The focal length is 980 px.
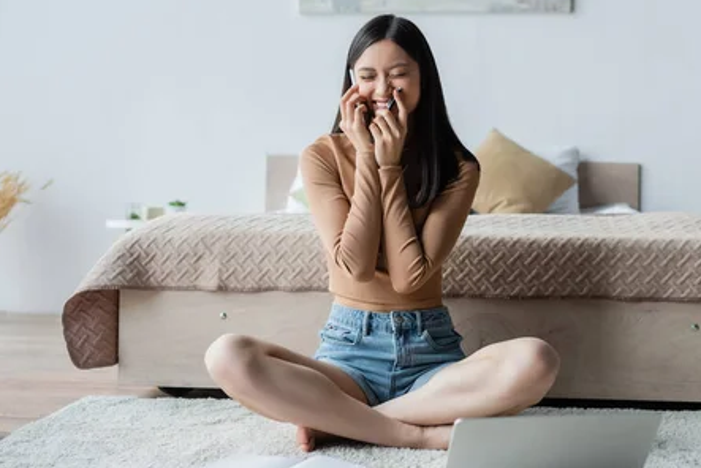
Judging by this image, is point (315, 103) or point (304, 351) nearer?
point (304, 351)

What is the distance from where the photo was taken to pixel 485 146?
4109 millimetres

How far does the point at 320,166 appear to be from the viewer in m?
2.13

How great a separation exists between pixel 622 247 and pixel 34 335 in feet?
7.73

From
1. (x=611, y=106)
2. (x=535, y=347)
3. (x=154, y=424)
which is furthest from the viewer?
(x=611, y=106)

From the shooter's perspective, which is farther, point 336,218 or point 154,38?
point 154,38

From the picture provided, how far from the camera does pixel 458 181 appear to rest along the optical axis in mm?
2094

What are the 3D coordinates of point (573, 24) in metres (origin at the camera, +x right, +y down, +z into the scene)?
(0.99, -0.93, 4.32)

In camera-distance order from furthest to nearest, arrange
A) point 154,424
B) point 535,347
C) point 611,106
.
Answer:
point 611,106
point 154,424
point 535,347

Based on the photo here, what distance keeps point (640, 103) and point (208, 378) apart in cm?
256

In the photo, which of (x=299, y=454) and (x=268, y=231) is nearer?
(x=299, y=454)

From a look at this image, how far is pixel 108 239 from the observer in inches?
180

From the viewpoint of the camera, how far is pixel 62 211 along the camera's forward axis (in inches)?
182

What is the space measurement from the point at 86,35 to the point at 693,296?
322 centimetres

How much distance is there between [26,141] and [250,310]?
251 cm

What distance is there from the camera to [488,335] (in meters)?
2.49

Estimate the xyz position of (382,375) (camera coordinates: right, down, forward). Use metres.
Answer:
(0.06, 0.29, 2.00)

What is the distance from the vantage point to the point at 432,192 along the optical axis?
2063 millimetres

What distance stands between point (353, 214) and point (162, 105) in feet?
9.10

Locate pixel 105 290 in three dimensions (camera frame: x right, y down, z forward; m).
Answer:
(-0.64, 0.15, 2.61)

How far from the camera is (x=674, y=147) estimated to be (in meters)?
4.28

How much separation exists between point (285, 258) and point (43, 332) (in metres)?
1.75

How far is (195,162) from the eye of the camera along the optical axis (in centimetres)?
455
